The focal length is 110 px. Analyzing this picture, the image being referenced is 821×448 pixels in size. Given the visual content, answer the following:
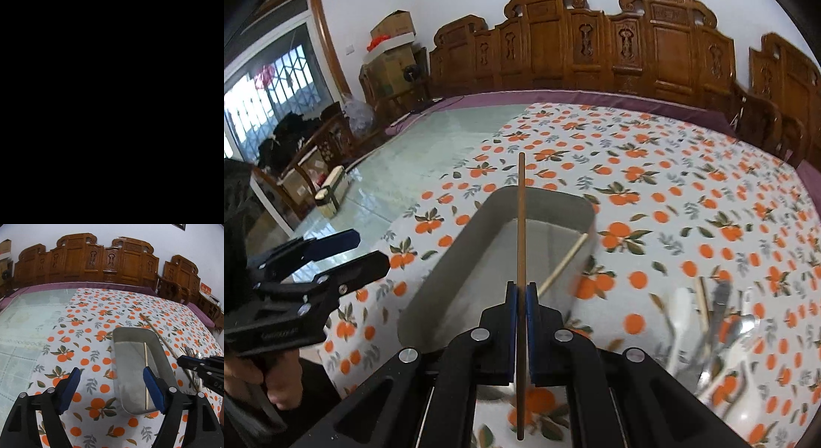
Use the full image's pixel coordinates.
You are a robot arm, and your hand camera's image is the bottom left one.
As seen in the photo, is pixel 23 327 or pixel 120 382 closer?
pixel 120 382

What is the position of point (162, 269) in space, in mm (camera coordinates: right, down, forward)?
(673, -910, 1122)

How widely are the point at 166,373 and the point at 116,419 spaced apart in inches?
5.88

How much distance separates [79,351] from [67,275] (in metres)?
1.227

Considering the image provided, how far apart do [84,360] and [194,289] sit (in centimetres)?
181.4

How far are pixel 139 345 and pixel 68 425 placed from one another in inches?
10.84

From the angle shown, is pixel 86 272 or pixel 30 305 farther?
pixel 86 272

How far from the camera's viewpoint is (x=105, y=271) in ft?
3.618

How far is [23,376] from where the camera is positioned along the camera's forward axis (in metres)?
0.188

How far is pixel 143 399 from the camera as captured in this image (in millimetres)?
193

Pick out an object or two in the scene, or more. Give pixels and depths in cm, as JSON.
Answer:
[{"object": "grey metal tray", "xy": [162, 358], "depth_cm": 23.4}, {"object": "pale chopstick", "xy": [145, 361], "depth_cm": 26.5}]

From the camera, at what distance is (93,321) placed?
37.1 centimetres

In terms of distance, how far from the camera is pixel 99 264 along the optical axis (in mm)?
1056

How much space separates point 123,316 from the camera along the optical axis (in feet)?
1.368

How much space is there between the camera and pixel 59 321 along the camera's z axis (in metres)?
0.347

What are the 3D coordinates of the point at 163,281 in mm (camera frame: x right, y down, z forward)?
(555, -598, 962)

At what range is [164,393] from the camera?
0.068 meters

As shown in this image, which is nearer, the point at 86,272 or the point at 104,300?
the point at 104,300
